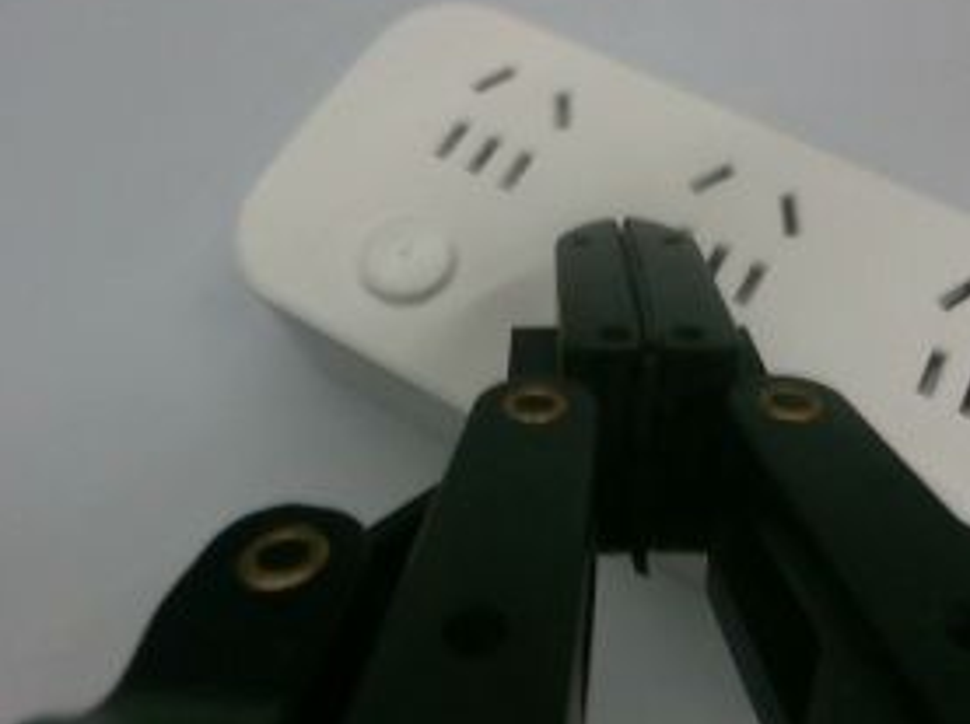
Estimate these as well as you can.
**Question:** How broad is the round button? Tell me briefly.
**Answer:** About 0.014 m, judging by the image.

